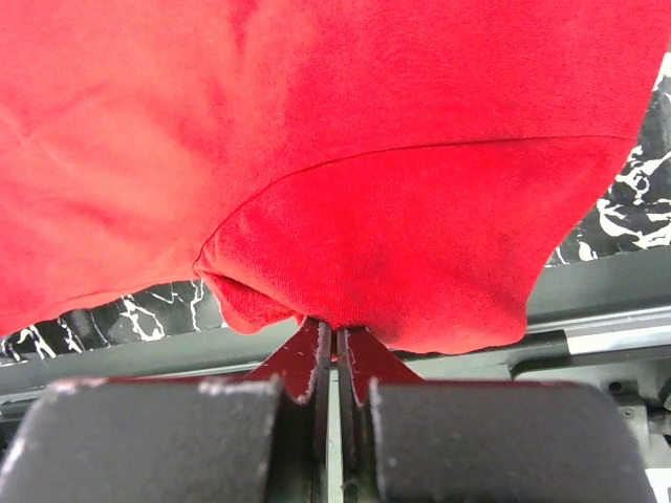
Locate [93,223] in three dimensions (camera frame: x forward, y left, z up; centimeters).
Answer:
(25.0, 15.1, 2.0)

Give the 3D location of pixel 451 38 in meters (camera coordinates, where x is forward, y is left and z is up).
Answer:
(0.164, -0.045, 0.088)

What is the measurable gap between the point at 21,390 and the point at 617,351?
49.7cm

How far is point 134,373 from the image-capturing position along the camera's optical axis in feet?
1.11

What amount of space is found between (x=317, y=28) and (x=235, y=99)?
0.162 feet

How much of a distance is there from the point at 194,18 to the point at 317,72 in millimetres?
72

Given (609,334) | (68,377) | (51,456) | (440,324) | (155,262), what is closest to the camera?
(51,456)

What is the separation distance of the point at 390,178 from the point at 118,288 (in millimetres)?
203

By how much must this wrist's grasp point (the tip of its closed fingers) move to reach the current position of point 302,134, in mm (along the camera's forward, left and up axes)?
(27, 14, 72)

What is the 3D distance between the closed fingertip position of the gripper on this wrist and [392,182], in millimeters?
54

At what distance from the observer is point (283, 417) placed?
0.04m

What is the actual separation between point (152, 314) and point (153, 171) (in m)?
0.13

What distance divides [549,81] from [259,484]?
180 mm

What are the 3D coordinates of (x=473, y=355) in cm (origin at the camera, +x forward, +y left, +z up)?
(24.0, -7.8, -5.8)

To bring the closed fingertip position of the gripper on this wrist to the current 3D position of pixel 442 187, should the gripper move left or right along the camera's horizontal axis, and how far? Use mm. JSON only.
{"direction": "right", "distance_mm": 42}

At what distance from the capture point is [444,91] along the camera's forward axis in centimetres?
16.6

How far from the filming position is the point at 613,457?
1.20 inches

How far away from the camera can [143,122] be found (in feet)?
0.71

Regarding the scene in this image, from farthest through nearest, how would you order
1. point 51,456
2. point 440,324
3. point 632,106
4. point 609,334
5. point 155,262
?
point 155,262 → point 609,334 → point 632,106 → point 440,324 → point 51,456

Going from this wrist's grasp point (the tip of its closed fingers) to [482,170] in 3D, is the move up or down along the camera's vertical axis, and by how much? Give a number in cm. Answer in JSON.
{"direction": "up", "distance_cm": 5.3}

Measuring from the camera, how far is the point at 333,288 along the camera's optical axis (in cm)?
13.1

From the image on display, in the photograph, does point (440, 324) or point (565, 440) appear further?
point (440, 324)

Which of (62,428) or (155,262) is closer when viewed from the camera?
(62,428)

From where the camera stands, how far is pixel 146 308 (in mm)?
305

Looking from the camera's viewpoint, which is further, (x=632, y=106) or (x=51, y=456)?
(x=632, y=106)

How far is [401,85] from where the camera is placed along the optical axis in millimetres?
168

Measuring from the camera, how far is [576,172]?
160 mm
